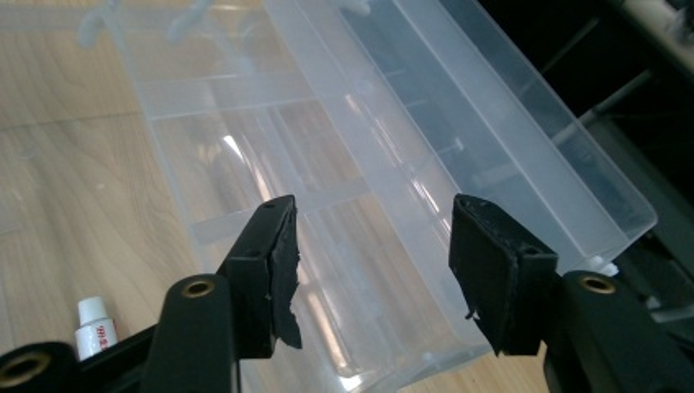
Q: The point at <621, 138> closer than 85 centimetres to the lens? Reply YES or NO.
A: NO
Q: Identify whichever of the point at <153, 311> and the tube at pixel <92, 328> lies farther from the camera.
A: point at <153, 311>
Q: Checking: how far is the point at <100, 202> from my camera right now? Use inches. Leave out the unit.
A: 11.1
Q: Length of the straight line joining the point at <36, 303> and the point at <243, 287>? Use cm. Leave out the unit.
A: 25.7
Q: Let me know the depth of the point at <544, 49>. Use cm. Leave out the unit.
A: 179.3
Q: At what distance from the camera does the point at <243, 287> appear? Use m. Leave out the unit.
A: 0.069
